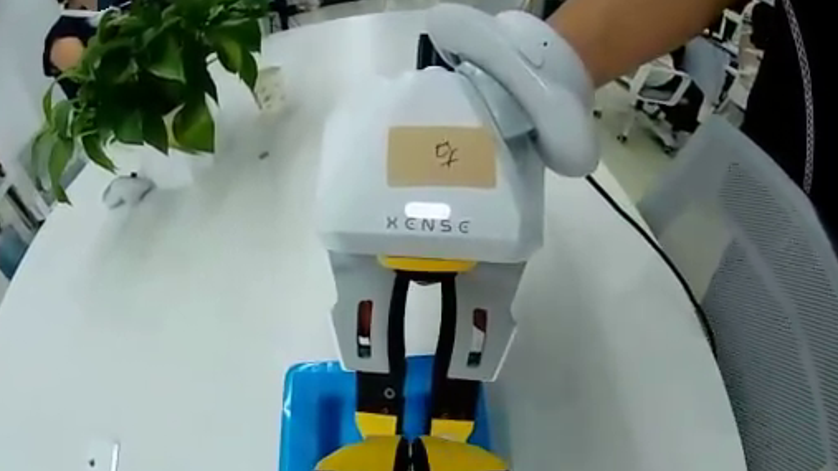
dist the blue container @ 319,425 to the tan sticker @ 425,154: 210 millimetres
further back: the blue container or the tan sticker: The blue container
